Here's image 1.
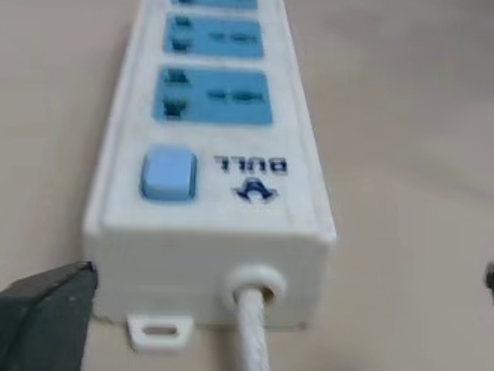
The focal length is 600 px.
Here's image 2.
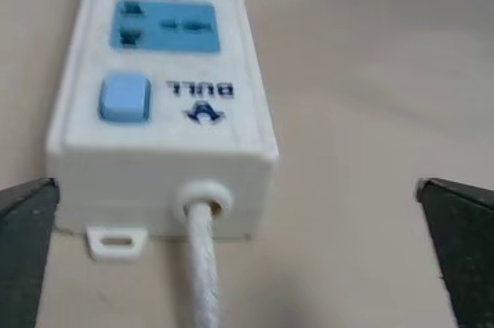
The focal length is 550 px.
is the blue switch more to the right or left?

left

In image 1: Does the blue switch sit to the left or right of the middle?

left

